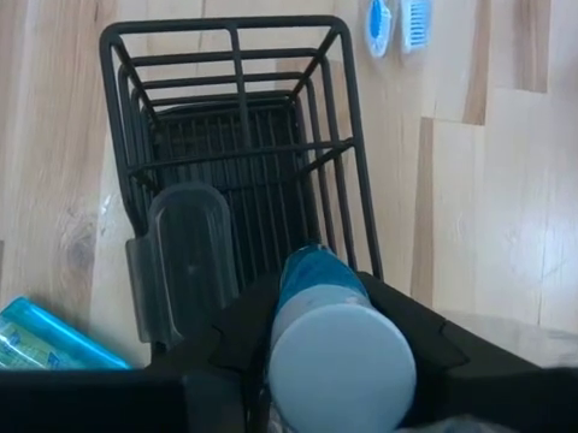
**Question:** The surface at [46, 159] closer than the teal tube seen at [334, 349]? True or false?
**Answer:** False.

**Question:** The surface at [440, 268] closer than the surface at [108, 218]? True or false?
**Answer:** False.

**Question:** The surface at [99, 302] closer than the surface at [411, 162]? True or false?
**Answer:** True.

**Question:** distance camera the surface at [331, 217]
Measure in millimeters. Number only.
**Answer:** 225

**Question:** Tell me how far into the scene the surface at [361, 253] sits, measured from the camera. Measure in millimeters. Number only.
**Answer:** 226

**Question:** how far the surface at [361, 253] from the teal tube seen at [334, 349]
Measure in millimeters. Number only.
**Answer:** 169

